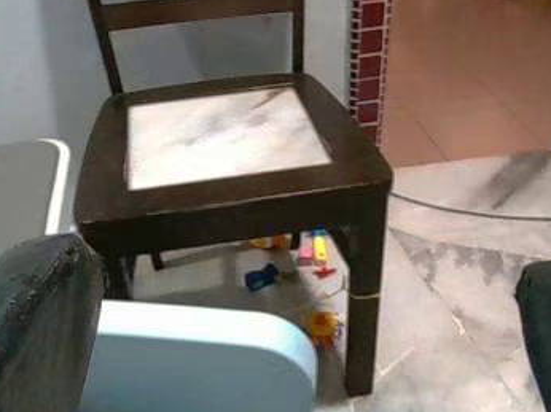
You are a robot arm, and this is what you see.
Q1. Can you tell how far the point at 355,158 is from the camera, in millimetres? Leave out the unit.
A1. 897

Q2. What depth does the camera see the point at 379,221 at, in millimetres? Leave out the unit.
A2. 882

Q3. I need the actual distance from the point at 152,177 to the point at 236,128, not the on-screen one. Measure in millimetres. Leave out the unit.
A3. 170

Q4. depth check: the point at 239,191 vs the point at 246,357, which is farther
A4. point at 239,191

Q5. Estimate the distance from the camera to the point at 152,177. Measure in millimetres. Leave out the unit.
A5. 886

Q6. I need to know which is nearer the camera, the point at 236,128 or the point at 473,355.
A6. point at 236,128

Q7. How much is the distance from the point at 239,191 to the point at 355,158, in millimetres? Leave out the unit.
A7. 171

